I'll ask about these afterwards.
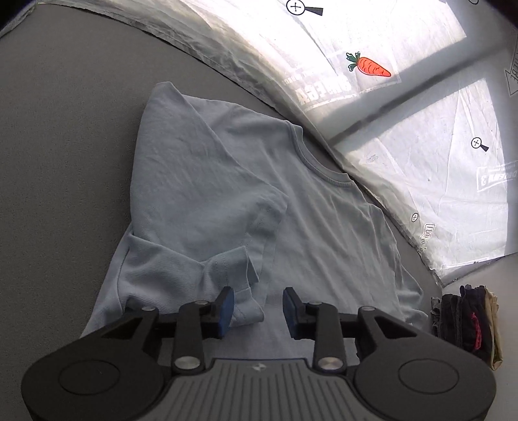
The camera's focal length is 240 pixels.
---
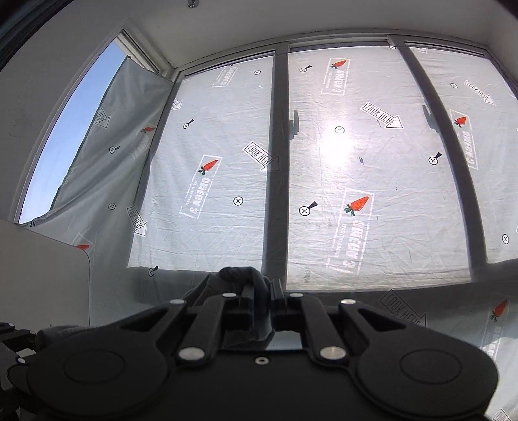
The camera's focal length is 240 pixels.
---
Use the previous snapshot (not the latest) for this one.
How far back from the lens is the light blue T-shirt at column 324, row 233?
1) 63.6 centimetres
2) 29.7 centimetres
2
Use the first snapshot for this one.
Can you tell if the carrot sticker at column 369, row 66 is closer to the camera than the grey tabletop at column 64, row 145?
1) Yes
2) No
2
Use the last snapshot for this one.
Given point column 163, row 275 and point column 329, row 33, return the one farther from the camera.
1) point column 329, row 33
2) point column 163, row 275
1
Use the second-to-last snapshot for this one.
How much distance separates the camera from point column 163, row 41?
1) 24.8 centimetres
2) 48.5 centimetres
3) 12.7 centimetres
1
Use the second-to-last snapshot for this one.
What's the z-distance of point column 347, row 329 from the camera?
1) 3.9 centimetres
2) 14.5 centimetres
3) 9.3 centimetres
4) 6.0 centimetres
3
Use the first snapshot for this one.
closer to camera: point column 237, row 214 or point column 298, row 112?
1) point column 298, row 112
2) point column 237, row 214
2
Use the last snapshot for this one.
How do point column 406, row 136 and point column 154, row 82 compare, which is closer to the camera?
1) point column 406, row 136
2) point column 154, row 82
1
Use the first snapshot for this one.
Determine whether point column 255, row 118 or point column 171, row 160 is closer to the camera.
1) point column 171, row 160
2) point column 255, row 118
1
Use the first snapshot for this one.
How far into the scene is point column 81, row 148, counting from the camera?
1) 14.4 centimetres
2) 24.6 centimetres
1
